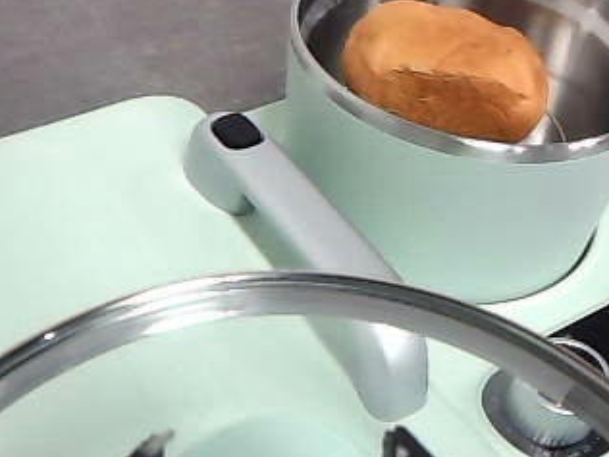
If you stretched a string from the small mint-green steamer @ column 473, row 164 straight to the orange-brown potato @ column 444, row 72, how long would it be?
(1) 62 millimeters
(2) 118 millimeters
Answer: 1
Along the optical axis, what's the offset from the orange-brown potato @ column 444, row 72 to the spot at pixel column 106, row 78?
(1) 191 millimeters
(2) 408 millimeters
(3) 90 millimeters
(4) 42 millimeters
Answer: 1
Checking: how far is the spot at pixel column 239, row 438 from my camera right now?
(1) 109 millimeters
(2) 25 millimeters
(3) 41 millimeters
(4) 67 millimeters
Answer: 1
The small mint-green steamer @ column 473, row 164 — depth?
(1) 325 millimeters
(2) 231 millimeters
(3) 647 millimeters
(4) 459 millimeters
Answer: 1
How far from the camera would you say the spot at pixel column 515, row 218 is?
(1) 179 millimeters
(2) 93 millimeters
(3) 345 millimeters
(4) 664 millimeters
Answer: 3
